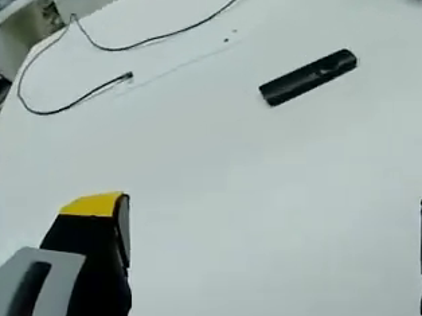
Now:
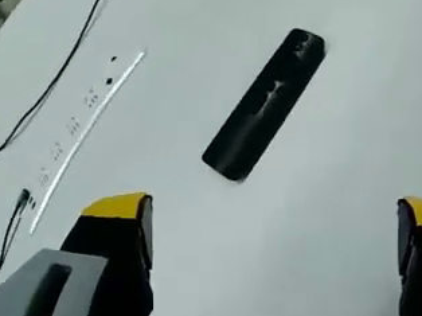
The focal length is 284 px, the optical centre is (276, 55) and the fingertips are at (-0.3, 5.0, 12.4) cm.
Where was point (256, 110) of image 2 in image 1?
[302, 78]
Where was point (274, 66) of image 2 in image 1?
[324, 61]
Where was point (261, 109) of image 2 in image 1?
[306, 78]
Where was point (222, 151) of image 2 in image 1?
[272, 89]
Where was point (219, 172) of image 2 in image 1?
[264, 98]
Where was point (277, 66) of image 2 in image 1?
[325, 62]
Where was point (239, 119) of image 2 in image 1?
[291, 78]
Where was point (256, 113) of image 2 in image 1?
[302, 79]
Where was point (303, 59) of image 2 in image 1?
[340, 65]
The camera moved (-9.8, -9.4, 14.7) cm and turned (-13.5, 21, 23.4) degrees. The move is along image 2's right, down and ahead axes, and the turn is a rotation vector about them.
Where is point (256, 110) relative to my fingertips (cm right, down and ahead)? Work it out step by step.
Same point in image 1: (302, 78)
Lens distortion: small
Corrected for the turn = (302, 78) rotated by (13.5, -21, -23.4) degrees = (191, 21)
Parallax in y = 21 − 110 = -89 px
Pixels from centre = 21 − 55 = -34 px
Depth = (focal length × move down − pixels from centre × move ahead) ÷ parallax = (284 × (-9.4) − (-34) × 14.7) ÷ (-89) = (-2669.6 − (-499.8)) ÷ (-89) = -2169.8 ÷ (-89) = 24.4 cm
Right of the camera = (x − centre x) × depth ÷ focal length = (256 − 276) × 24.4 ÷ 284 = -1.7 cm
Down from the camera = (y − centre y) × depth ÷ focal length = (110 − 55) × 24.4 ÷ 284 = 4.7 cm
From the fingertips = (right, down, depth) − fingertips = (-1.7, 4.7, 24.4) − (-0.3, 5.0, 12.4) = (-1.4, -0.3, 12.0) cm
Between the fingers? no
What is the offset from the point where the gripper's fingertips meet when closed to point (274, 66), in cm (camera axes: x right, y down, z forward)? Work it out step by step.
Same point in image 1: (324, 61)
Lens distortion: small
Corrected for the turn = (324, 61) rotated by (13.5, -21, -23.4) degrees = (205, -5)
Parallax in y = -5 − 66 = -71 px
Pixels from centre = -5 − 55 = -60 px
Depth = (focal length × move down − pixels from centre × move ahead) ÷ parallax = (284 × (-9.4) − (-60) × 14.7) ÷ (-71) = (-2669.6 − (-882)) ÷ (-71) = -1787.6 ÷ (-71) = 25.2 cm
Right of the camera = (x − centre x) × depth ÷ focal length = (274 − 276) × 25.2 ÷ 284 = -0.2 cm
Down from the camera = (y − centre y) × depth ÷ focal length = (66 − 55) × 25.2 ÷ 284 = 1.0 cm
From the fingertips = (right, down, depth) − fingertips = (-0.2, 1.0, 25.2) − (-0.3, 5.0, 12.4) = (0.1, -4.0, 12.8) cm
Between the fingers? no
